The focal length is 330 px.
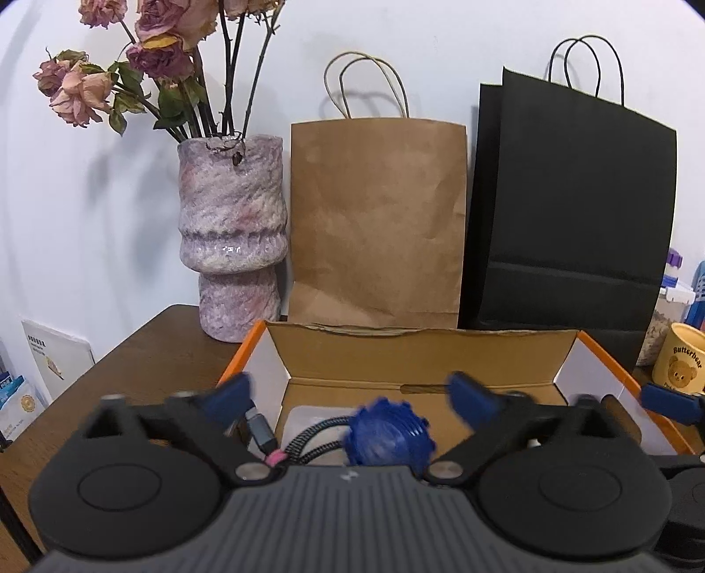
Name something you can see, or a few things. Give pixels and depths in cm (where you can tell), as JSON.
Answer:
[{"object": "brown paper bag", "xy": [379, 221], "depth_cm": 34.7}, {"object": "braided cable", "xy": [296, 444]}, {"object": "black paper bag", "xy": [573, 207], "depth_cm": 26.9}, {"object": "open cardboard box", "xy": [423, 342], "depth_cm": 29.3}]

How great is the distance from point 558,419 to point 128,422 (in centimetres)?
12.3

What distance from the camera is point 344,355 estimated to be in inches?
11.84

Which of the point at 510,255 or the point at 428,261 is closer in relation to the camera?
the point at 510,255

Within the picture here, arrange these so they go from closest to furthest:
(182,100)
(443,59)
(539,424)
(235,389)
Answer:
(539,424) → (235,389) → (182,100) → (443,59)

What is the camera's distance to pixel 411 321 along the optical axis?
0.363 m

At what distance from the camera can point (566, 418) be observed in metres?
0.076

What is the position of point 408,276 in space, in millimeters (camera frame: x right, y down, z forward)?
(62, -20, 355)

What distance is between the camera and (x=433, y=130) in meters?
0.314

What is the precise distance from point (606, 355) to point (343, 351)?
25.3 centimetres

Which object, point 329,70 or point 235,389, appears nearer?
point 235,389

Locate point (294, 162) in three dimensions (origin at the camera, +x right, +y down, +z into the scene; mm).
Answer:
(-66, -154, 361)

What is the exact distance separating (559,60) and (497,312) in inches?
14.12

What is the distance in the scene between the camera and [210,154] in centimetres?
28.3

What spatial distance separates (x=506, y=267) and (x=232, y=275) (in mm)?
289

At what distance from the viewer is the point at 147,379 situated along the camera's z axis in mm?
295

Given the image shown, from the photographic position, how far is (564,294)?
0.977ft

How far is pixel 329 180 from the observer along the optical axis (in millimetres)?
353
